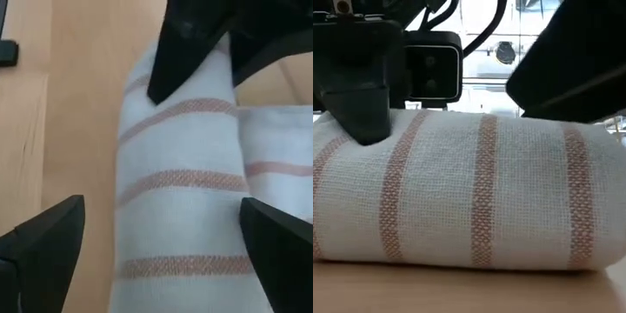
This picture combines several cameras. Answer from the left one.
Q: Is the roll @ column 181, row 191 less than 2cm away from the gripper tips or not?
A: Yes
